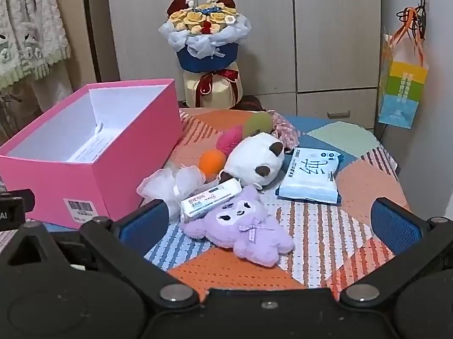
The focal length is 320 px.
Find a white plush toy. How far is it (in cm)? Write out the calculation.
Location: (256, 161)
Edges: (232, 150), (277, 173)
Apparent size = √((277 − 232)² + (173 − 150)²) = 51 px
True size ≈ 6.8 cm
Distance = focal length × true size / apparent size = 320 × 6.8 / 51 = 42.7 cm
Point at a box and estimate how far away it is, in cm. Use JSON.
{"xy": [75, 151], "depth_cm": 52.0}
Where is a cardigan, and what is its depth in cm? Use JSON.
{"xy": [6, 35], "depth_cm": 79.7}
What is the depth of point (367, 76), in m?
1.233
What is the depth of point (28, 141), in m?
0.394
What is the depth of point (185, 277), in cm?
29.7
